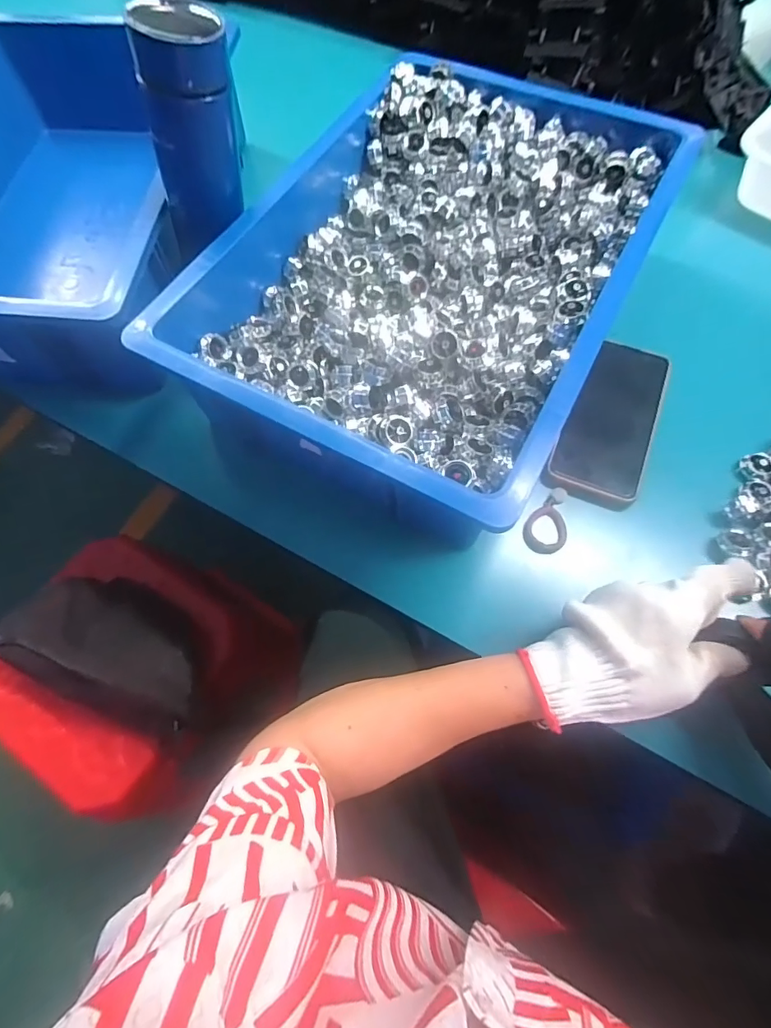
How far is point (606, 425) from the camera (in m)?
0.418
